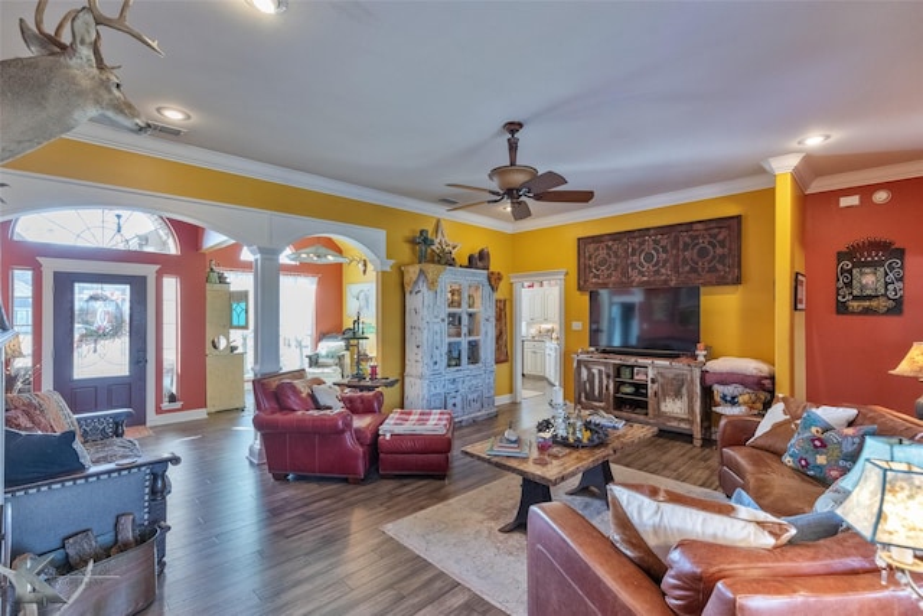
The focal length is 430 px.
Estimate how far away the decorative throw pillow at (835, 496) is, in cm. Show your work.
Edges: (813, 512), (843, 482)
Physical size: about 18.0 cm
Size in the image = sqrt((843 - 813)^2 + (512 - 482)^2) = 42 px
Depth = focal length * physical size / size in the image = 430 * 18.0 / 42 = 184.3 cm
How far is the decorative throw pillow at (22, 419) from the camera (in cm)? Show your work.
Edges: (5, 421), (40, 429)
Physical size: about 21.2 cm
Size in the image = sqrt((40 - 5)^2 + (429 - 421)^2) = 36 px
Depth = focal length * physical size / size in the image = 430 * 21.2 / 36 = 253.2 cm
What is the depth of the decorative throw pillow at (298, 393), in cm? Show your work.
Edges: (275, 395), (312, 395)
Physical size: about 32.1 cm
Size in the image = 312 - 275 = 37 px
Depth = focal length * physical size / size in the image = 430 * 32.1 / 37 = 373.1 cm
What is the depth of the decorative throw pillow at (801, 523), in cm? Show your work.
Edges: (731, 502), (845, 527)
Physical size: about 38.0 cm
Size in the image = sqrt((845 - 731)^2 + (527 - 502)^2) = 117 px
Depth = focal length * physical size / size in the image = 430 * 38.0 / 117 = 139.7 cm
